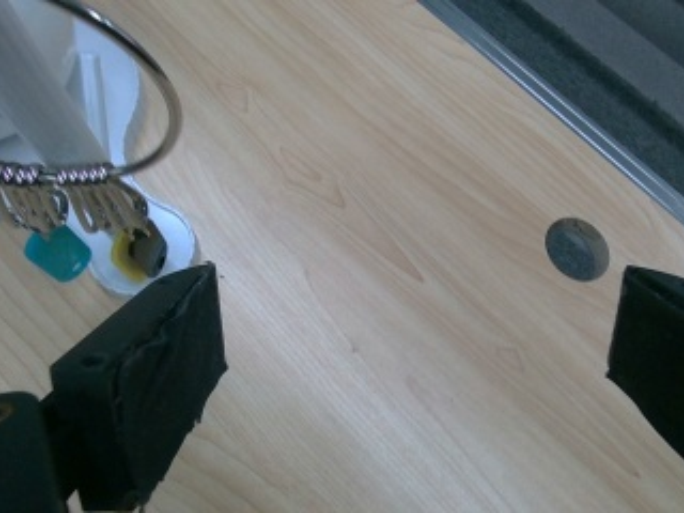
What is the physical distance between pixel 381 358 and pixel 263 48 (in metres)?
0.244

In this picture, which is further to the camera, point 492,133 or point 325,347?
point 492,133

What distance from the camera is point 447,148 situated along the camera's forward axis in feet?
1.109

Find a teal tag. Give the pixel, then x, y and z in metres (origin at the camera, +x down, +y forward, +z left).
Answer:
(56, 255), at (0.000, 0.215, 0.126)

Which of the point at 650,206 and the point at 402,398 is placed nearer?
the point at 402,398

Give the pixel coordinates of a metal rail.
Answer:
(608, 161)

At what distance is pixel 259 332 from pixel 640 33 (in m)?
1.504

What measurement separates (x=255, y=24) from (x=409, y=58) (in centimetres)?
12.1

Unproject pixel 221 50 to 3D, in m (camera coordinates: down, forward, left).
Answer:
(-0.152, 0.347, 0.088)

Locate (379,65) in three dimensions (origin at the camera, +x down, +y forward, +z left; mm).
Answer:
(-149, 359, -30)

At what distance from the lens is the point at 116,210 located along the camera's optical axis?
0.192 metres

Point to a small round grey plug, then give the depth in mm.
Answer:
[576,249], 319 mm

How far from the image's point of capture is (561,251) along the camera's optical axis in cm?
31.7

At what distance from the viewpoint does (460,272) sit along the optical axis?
0.303 m

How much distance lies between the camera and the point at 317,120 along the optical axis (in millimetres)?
334

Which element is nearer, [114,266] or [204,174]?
[114,266]

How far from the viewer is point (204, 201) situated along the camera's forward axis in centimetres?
30.2

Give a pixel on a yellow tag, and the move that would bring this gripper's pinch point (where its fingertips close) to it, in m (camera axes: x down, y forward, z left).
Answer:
(122, 249), offset (-0.010, 0.133, 0.128)

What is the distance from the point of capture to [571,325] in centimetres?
29.7

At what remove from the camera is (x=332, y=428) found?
26.0 cm

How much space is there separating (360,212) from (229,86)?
13.2 cm
